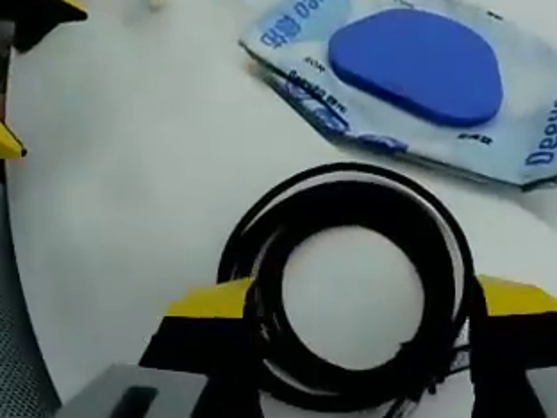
Is the point at (531, 202) nearer than 30 centimetres to the camera or not?
Yes
Check whether the distance from the camera to the point at (59, 36) is below 70 centimetres.
Yes
The point at (79, 313) is how far from the camera? Give it in cm.
19.1 centimetres from the camera.
If I'm looking through this camera, how far away is the point at (111, 45)? Give it in cm.
Depth: 30.8 centimetres.
For the log: distance between the blue oval lid at pixel (420, 68) and the point at (531, 202)? Give it in cm.
approx 9.4 centimetres
Measure how far the point at (354, 142) and the point at (90, 18) are from each other. Give it in cm.
35.3 centimetres or so.
From where this photo was taken, how far away is the blue oval lid at pixel (420, 68)? Give it in cm.
About 18.4 centimetres.
